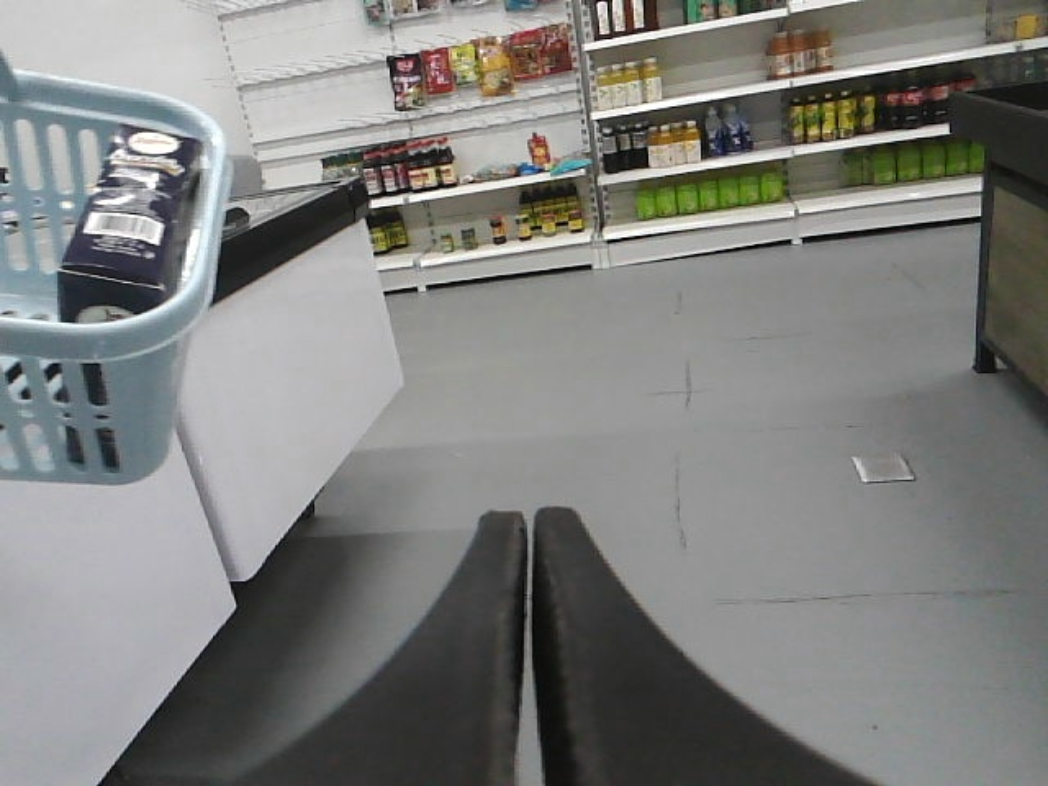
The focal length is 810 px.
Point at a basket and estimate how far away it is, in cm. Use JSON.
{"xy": [89, 392], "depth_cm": 37.4}
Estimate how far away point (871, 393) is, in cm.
223.7
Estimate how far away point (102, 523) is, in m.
0.992
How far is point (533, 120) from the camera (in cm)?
411.8
